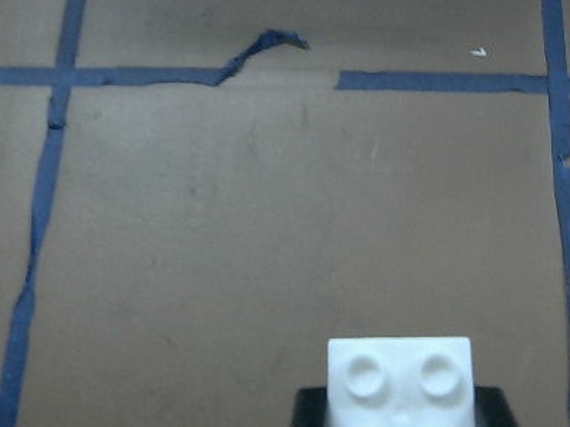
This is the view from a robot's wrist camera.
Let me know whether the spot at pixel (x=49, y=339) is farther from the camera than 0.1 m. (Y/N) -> Y
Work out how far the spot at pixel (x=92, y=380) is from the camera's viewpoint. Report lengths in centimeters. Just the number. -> 29.4
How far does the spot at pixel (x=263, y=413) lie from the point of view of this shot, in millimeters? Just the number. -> 281
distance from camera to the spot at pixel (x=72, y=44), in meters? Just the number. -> 0.340
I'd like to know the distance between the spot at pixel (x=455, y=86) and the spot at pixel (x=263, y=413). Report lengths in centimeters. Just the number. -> 17.1
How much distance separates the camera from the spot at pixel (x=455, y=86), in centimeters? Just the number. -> 30.7
